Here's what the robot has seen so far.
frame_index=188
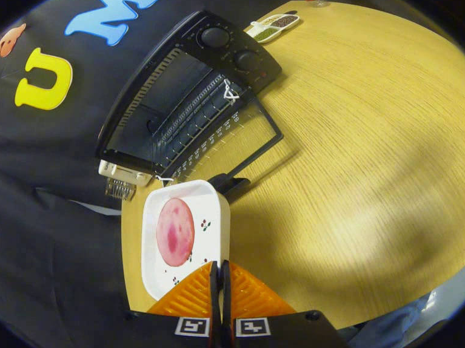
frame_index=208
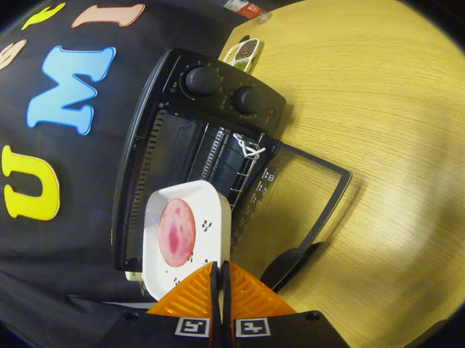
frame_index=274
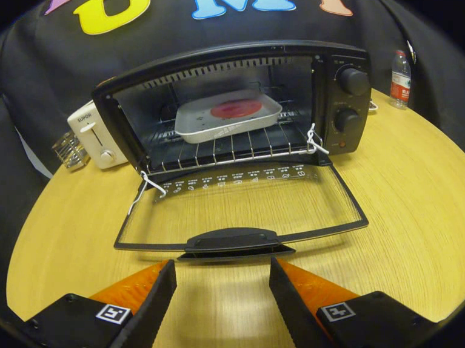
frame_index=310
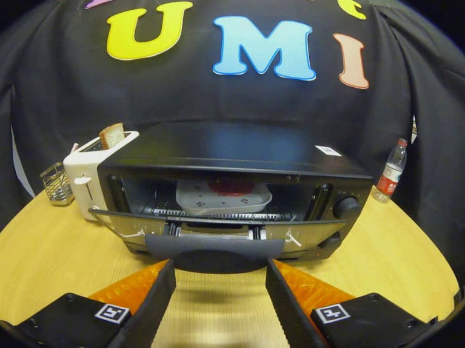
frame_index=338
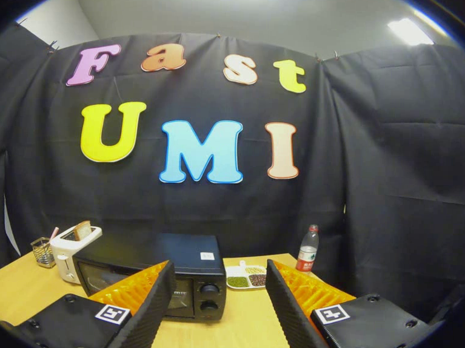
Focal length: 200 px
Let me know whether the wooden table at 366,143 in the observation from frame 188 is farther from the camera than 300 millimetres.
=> No.
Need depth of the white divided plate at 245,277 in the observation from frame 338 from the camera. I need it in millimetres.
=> 537
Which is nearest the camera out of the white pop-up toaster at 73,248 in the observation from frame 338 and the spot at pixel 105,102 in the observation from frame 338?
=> white pop-up toaster at 73,248 in the observation from frame 338
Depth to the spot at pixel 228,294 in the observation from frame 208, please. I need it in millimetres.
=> 89
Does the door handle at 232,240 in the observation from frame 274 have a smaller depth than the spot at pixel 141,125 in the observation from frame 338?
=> Yes.
